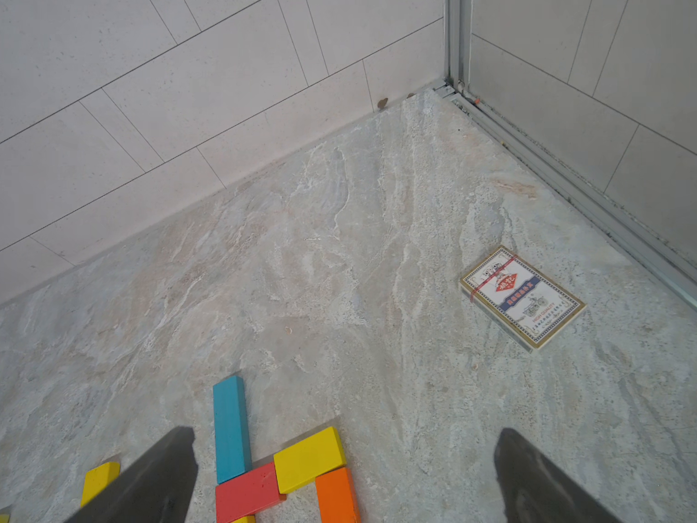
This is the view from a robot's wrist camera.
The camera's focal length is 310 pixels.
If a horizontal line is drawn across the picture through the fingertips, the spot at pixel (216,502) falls below it.
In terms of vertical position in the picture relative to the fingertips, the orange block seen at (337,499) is further down.
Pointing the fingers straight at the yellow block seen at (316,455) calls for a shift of 0.9 inches to the left and 6.8 inches down.
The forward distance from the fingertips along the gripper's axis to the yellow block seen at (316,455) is 4.4 inches.
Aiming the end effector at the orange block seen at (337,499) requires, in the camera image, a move down.
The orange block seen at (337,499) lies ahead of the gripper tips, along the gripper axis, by 3.3 inches.
